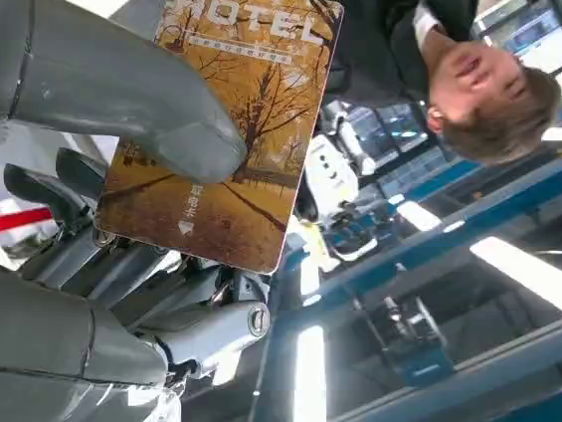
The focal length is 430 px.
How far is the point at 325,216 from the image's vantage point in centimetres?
222.3

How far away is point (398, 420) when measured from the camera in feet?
8.032

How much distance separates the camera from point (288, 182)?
0.126 meters

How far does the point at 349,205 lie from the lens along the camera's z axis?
226.2 centimetres

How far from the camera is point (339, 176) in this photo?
2.183 m

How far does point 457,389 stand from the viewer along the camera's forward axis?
239.7cm
